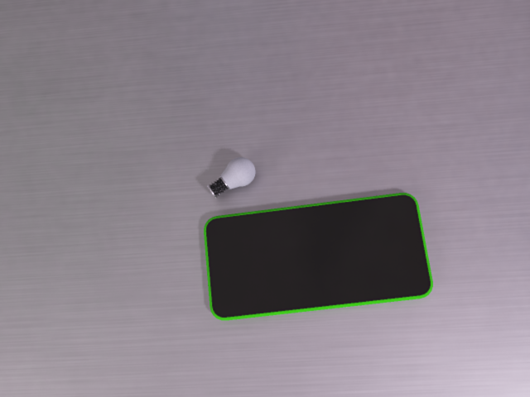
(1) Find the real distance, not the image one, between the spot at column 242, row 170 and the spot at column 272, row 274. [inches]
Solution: 3
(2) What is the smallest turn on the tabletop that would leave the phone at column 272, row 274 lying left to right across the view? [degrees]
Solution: 6
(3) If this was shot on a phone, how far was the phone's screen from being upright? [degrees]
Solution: 76
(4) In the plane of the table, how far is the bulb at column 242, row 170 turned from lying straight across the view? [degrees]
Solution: 35
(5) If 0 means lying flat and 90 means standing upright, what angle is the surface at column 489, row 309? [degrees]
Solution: 0
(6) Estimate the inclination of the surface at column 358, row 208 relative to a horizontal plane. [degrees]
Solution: 0
